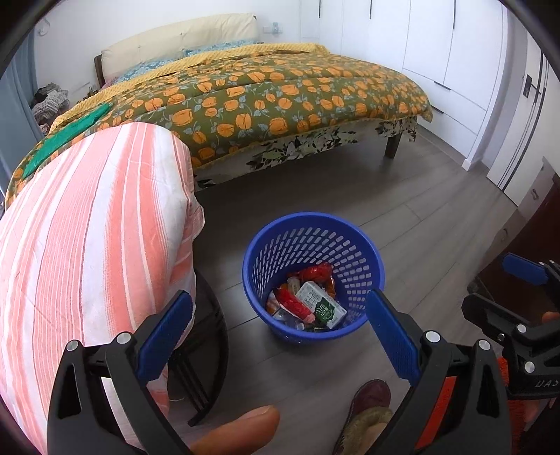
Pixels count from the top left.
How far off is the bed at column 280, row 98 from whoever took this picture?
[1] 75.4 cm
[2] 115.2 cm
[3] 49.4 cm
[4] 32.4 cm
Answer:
3
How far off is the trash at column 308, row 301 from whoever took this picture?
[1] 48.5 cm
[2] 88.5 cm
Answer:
1
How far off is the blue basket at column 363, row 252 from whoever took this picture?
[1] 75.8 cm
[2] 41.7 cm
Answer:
2
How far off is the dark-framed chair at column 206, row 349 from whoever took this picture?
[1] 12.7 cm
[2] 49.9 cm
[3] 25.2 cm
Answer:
2
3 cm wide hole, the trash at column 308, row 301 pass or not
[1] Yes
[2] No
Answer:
2
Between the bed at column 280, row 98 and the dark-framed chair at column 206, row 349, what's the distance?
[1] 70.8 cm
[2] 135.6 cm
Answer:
1
